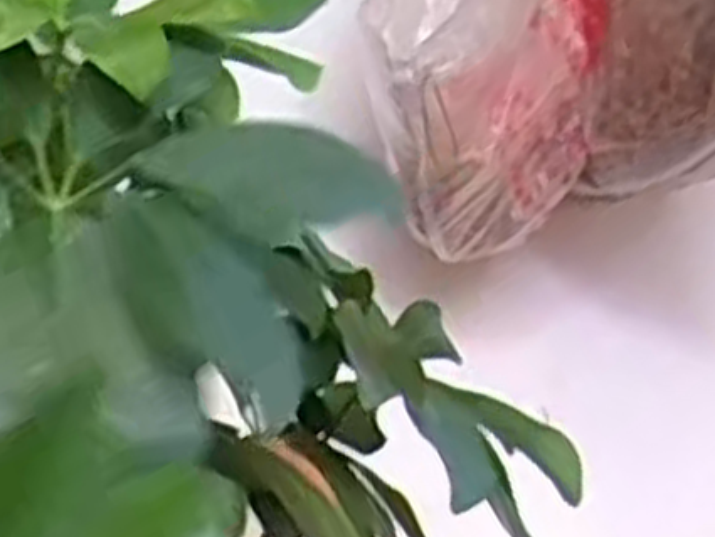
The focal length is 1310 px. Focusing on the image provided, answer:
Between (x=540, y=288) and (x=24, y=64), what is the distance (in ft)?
2.689

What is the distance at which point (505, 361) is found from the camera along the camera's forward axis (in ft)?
3.710

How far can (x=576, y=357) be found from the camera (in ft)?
3.752

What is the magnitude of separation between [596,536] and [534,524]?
0.059 metres

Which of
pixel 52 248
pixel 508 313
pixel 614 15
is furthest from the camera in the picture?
pixel 508 313

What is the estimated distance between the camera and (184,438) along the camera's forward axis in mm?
278

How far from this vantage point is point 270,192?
0.342 meters

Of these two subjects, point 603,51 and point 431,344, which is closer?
point 431,344

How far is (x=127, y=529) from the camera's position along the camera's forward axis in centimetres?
23.0

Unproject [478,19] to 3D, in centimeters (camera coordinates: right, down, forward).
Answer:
(7.8, -16.0, 83.6)

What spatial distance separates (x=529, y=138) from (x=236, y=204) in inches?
24.09

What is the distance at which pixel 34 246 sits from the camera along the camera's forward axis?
312 millimetres

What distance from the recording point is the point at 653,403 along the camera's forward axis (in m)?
1.180

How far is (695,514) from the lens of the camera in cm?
121.8

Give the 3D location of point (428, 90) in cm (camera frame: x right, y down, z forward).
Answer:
(4.5, -11.5, 84.0)

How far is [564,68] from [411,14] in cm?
12.7

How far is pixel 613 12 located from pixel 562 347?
12.95 inches

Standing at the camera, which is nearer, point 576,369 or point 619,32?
point 619,32

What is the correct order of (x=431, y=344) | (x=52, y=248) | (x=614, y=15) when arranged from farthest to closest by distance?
(x=614, y=15) → (x=431, y=344) → (x=52, y=248)

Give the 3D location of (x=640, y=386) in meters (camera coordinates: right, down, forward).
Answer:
(0.254, 0.106, 1.180)

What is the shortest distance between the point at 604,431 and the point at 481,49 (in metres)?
0.485

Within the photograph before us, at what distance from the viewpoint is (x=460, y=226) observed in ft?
3.080
